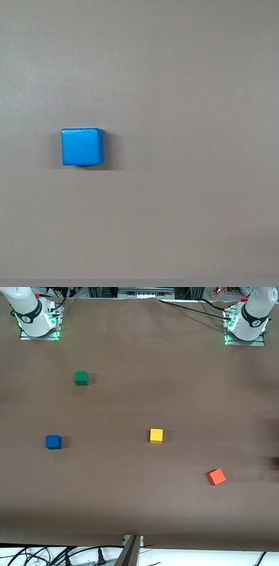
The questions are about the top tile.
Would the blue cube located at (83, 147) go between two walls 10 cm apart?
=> Yes
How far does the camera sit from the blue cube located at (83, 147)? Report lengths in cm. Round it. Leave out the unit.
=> 51
